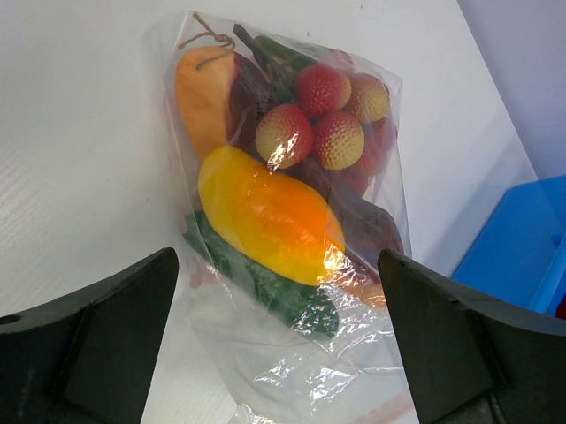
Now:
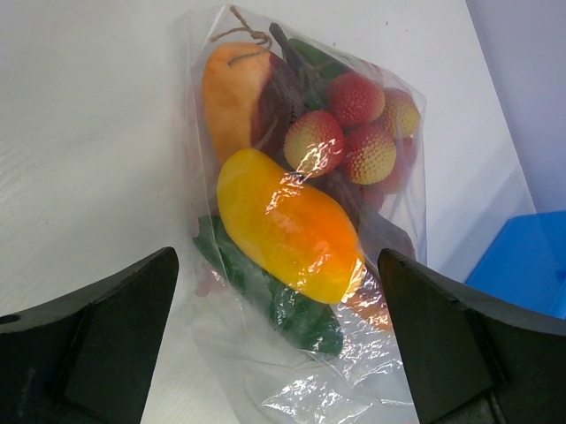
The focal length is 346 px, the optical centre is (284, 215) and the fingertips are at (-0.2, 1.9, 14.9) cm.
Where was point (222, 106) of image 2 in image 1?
[195, 109]
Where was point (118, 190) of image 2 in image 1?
[108, 196]
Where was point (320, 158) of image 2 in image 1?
[288, 149]
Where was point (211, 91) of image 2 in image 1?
[184, 95]
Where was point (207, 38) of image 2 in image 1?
[175, 46]
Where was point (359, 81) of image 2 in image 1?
[323, 72]
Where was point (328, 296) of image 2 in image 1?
[311, 278]
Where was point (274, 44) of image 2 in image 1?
[238, 44]
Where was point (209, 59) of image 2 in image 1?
[178, 66]
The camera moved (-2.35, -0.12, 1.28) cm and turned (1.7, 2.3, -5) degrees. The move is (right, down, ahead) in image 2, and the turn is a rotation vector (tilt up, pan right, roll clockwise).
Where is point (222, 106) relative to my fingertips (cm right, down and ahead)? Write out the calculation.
Same point in image 1: (195, 109)
Lens distortion: small
Without the rotation = (195, 109) rotated by (-1.7, -2.3, 5) degrees = (190, 111)
Disparity in x = 190 - 222 = -32 px
Pixels from centre = 190 - 284 = -94 px
Depth = (focal length * move right - pixels from centre * move ahead) / disparity = (346 * (-2.35) - (-94) * 1.28) / (-32) = (-813.1 - (-120.32)) / (-32) = -692.78 / (-32) = 21.6 cm
Right of the camera = (x - centre x) * depth / focal length = (222 - 284) * 21.6 / 346 = -3.9 cm
Down from the camera = (y - centre y) * depth / focal length = (106 - 215) * 21.6 / 346 = -6.8 cm
Offset = (right, down, depth) - fingertips = (-3.9, -6.8, 21.6) - (-0.2, 1.9, 14.9) = (-3.7, -8.7, 6.7) cm
Between the fingers? no
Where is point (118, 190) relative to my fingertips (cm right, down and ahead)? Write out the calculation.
Same point in image 1: (108, 196)
Lens distortion: small
Without the rotation = (108, 196) rotated by (-1.7, -2.3, 5) degrees = (92, 190)
Disparity in x = 92 - 118 = -26 px
Pixels from centre = 92 - 284 = -192 px
Depth = (focal length * move right - pixels from centre * move ahead) / disparity = (346 * (-2.35) - (-192) * 1.28) / (-26) = (-813.1 - (-245.76)) / (-26) = -567.34 / (-26) = 21.8 cm
Right of the camera = (x - centre x) * depth / focal length = (118 - 284) * 21.8 / 346 = -10.5 cm
Down from the camera = (y - centre y) * depth / focal length = (190 - 215) * 21.8 / 346 = -1.6 cm
Offset = (right, down, depth) - fingertips = (-10.5, -1.6, 21.8) - (-0.2, 1.9, 14.9) = (-10.3, -3.5, 6.9) cm
Between the fingers? no
